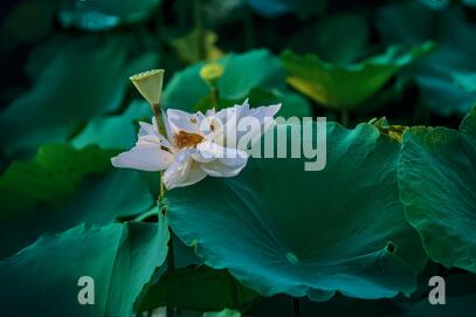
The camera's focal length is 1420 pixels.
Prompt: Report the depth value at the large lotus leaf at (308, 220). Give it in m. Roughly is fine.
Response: I'd estimate 1.9 meters.

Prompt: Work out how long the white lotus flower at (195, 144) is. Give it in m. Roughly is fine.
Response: It measures roughly 0.2 meters.

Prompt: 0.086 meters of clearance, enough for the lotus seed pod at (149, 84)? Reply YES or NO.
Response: YES

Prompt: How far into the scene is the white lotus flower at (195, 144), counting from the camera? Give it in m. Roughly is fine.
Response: 1.8 meters from the camera.

